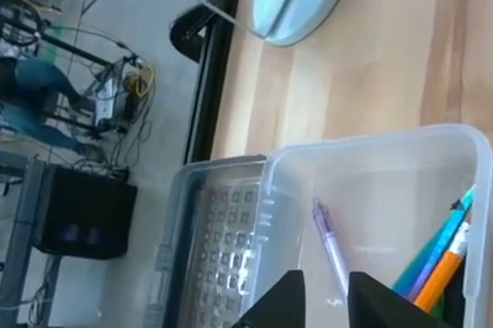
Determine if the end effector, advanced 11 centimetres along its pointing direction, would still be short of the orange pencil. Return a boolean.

false

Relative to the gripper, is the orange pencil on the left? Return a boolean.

false

